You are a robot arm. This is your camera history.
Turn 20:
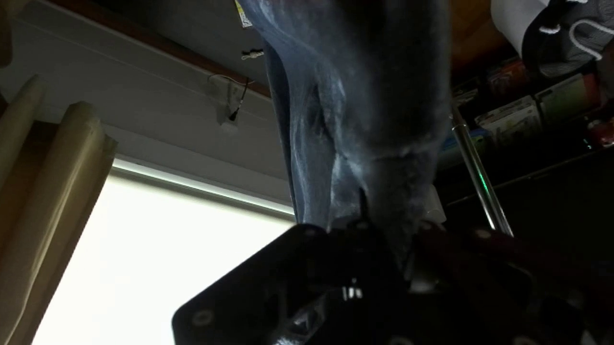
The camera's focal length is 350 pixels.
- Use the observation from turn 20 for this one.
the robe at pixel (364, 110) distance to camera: 119 mm
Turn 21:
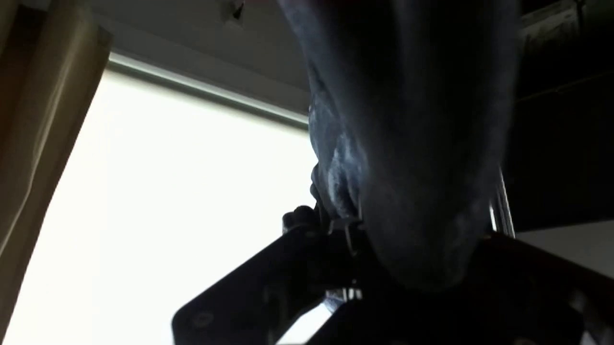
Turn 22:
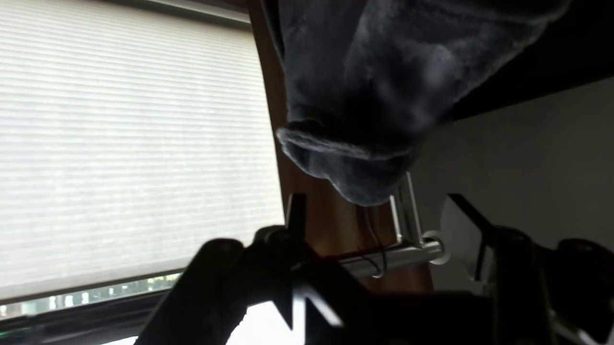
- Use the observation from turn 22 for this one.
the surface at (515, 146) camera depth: 1492 mm
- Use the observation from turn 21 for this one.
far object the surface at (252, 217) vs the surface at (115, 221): the surface at (252, 217)
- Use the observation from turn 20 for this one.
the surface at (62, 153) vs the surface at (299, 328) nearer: the surface at (299, 328)
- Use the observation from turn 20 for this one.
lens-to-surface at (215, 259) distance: 1289 mm
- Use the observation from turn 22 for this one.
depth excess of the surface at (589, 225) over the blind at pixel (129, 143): 372 mm
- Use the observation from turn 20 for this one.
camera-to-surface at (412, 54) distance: 107 mm
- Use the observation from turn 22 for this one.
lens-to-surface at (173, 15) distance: 1021 mm
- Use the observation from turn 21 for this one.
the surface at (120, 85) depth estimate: 1185 mm
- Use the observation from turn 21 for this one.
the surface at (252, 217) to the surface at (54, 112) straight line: 688 mm
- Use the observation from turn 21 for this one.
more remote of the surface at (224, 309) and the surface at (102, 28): the surface at (102, 28)
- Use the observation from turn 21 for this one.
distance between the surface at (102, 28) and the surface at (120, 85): 180 mm
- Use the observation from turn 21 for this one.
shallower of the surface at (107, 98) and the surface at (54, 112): the surface at (54, 112)
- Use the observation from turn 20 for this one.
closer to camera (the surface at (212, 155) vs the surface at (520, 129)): the surface at (212, 155)
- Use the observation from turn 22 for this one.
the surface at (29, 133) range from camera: 795 mm
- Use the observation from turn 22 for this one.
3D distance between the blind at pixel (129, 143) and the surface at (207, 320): 917 mm
